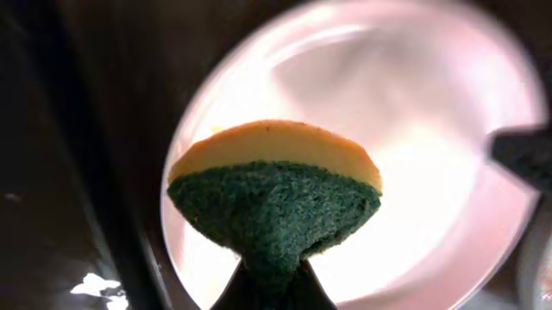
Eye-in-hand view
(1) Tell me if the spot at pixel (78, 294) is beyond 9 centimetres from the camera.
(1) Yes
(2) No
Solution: (1)
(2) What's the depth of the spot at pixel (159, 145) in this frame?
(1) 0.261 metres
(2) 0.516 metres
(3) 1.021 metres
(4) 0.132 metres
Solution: (4)
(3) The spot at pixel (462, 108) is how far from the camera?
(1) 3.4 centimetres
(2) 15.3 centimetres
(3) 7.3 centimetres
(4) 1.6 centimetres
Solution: (2)
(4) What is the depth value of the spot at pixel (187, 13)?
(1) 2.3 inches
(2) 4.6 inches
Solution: (2)
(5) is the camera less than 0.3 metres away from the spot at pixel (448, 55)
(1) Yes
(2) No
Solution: (1)
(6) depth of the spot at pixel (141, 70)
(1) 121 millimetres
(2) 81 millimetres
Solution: (1)
